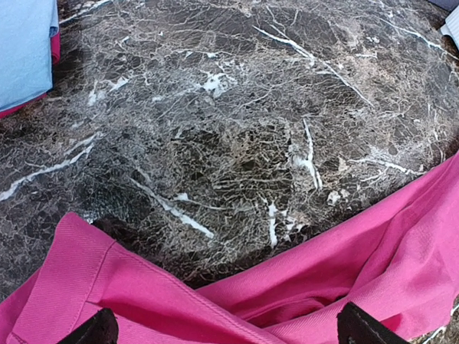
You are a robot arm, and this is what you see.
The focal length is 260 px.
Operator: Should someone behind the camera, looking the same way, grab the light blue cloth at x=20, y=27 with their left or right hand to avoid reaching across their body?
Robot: left
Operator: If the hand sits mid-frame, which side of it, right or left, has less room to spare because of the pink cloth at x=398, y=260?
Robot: right
